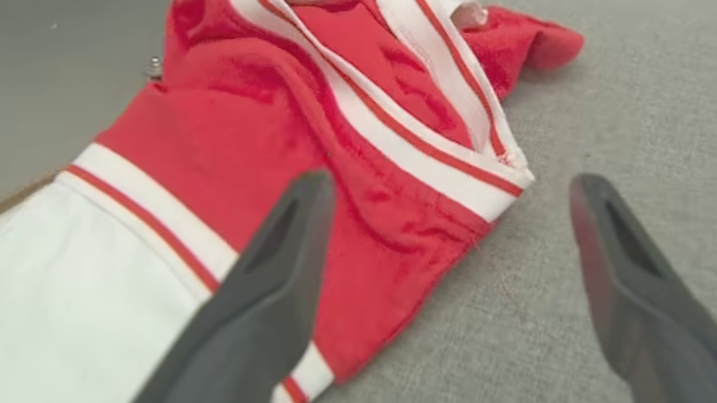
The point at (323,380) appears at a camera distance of 6.9 inches.
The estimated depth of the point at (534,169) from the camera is 9.1 inches.
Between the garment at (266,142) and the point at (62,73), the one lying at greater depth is the point at (62,73).
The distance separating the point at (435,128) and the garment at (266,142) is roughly 2.2 inches.
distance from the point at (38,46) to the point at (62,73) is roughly 4.5 inches
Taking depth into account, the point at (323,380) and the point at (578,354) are 2.8 inches apart.
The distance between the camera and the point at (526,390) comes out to 6.6 inches.
